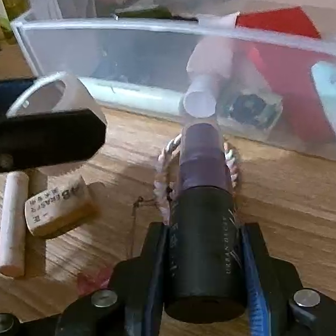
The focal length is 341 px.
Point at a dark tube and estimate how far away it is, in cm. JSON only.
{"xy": [207, 226], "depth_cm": 10.8}
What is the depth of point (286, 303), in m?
0.08
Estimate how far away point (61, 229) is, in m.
0.18
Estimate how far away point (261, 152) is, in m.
0.20
